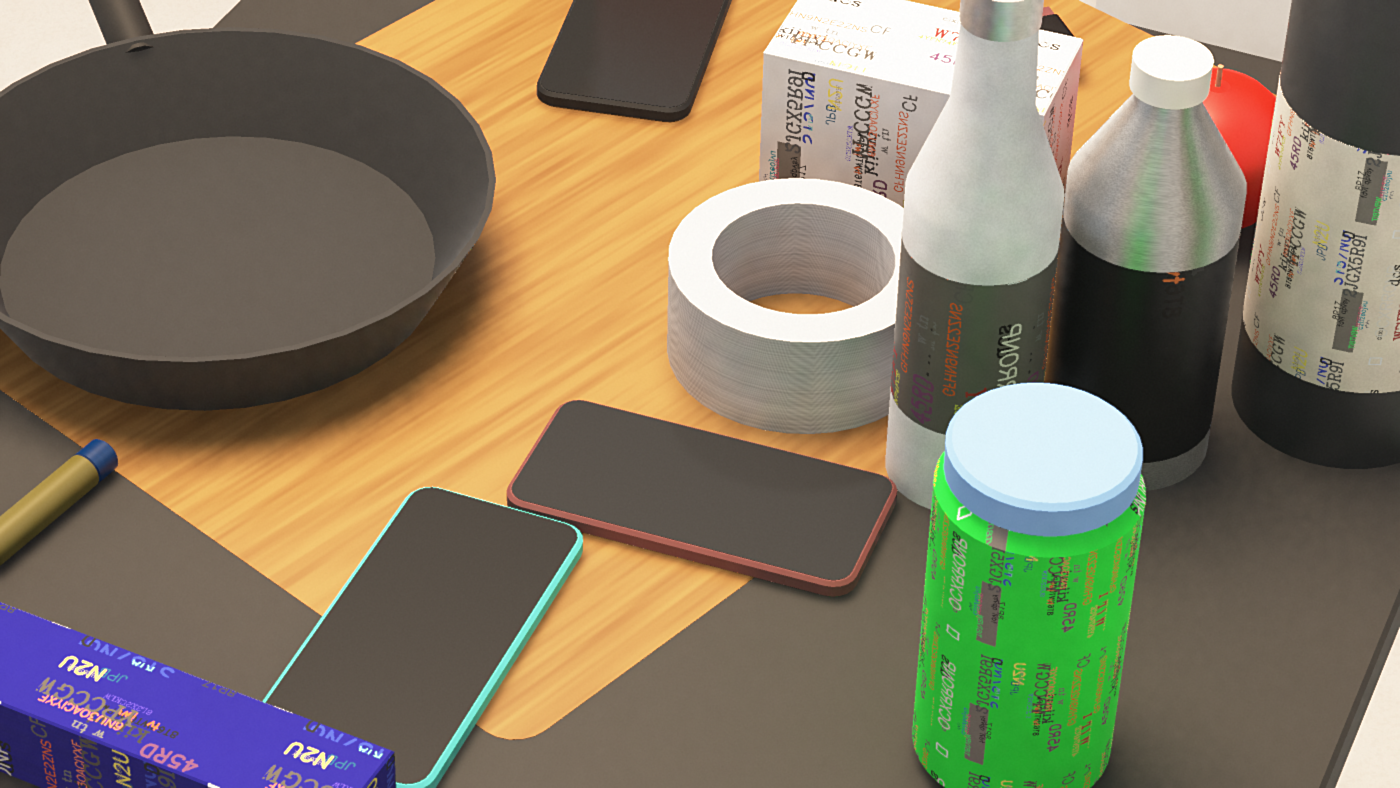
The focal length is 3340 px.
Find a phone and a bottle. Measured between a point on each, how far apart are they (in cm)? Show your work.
Phone: pixel (705, 497), depth ≈ 131.9 cm
Bottle: pixel (1151, 259), depth ≈ 126.6 cm
Offset in the image plane ≈ 19.2 cm
Depth offset = 131.9 - 126.6 = 5.3 cm
Straight-line distance = sqrt(offset in the image plane^2 + depth offset^2) = sqrt(19.2^2 + 5.3^2) = 19.9 cm
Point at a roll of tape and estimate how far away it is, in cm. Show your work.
Pixel: (780, 349)
Edge pixels: (668, 296), (895, 313)
Apparent size = sqrt((895 - 668)^2 + (313 - 296)^2) = 228 px
Real size ≈ 9.3 cm
Depth = focal length * real size / apparent size = 3340 * 9.3 / 228 = 136.2 cm
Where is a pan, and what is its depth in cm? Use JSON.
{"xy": [228, 211], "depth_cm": 146.6}
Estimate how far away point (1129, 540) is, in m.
1.13
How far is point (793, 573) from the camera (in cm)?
128.6
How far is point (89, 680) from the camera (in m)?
1.19
